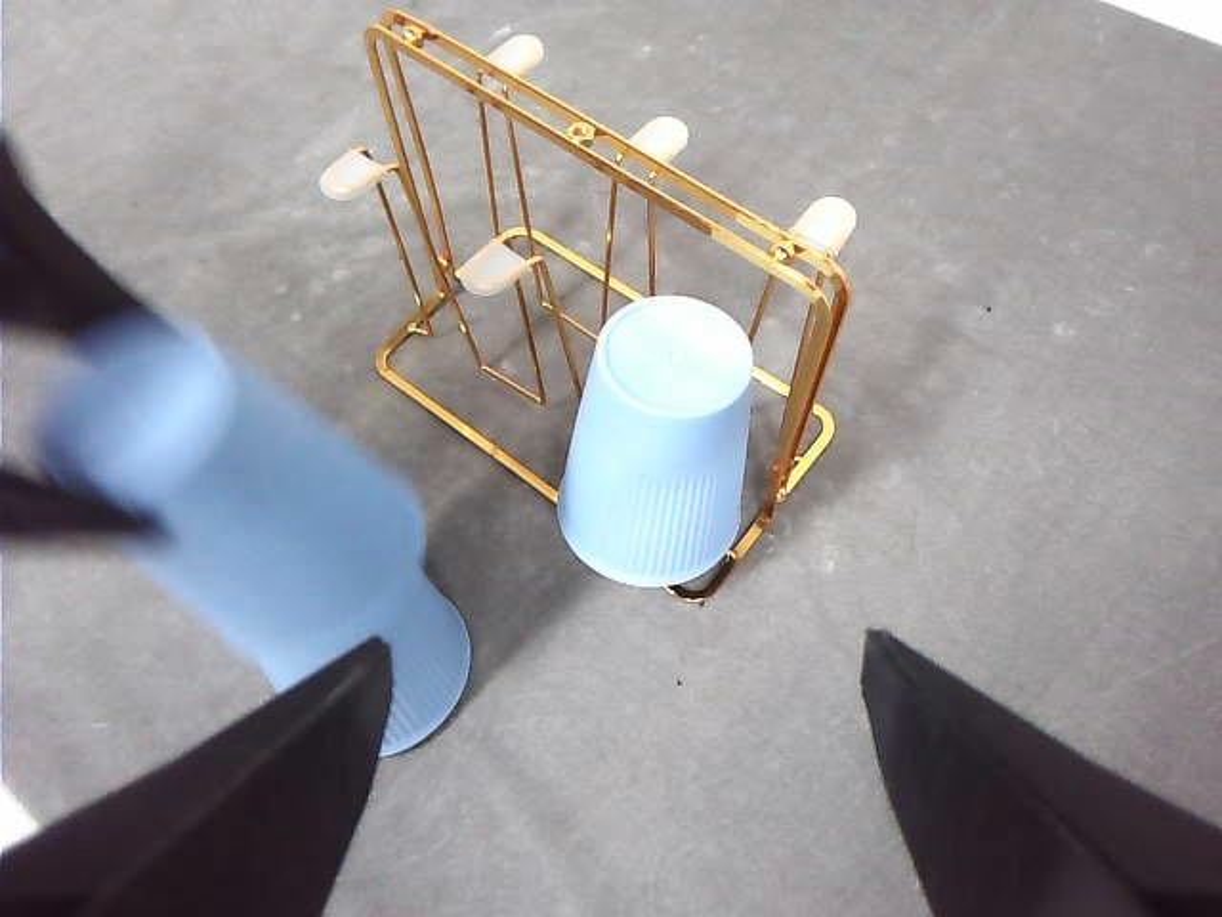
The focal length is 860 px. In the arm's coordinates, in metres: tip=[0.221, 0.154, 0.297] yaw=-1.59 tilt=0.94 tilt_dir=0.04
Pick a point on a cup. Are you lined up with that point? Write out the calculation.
Cup: pixel (652, 488)
Going straight down, the gripper lands at: (673, 889)
Offset right in the image: about -0.002 m
Offset up in the image: about 0.117 m
Image right, in the arm's axes = (cos(yaw), sin(yaw)) = (cos(-1.59), sin(-1.59)) = (-0.019, -1.000)
Image up, in the arm's axes = (-sin(yaw), cos(yaw)) = (1.000, -0.019)
Move = offset right * image right + offset up * image up = -0.002 * (-0.019, -1.000) + 0.117 * (1.000, -0.019) = (0.117, 0.000) m
Target = tip + move = (0.221, 0.154) + (0.117, 0.000) = (0.338, 0.154) m
Distance to move = sqrt(0.117^2 + 0.000^2) = 0.117 m
Lined up (within 0.02 m)? 0.117 >= 0.02, so no
